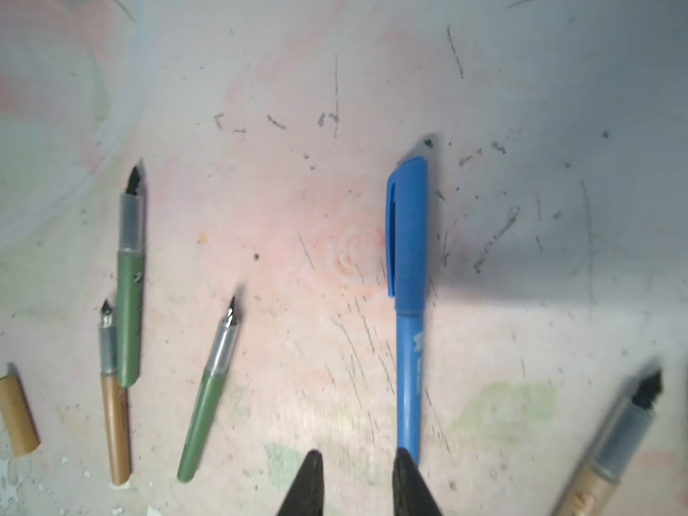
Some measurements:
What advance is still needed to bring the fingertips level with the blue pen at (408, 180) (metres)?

0.061 metres

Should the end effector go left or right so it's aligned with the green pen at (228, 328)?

left

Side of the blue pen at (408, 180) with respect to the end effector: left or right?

right

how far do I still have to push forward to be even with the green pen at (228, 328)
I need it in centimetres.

7.3 centimetres

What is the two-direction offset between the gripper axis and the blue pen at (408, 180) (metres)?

0.021 metres to the right and 0.068 metres up

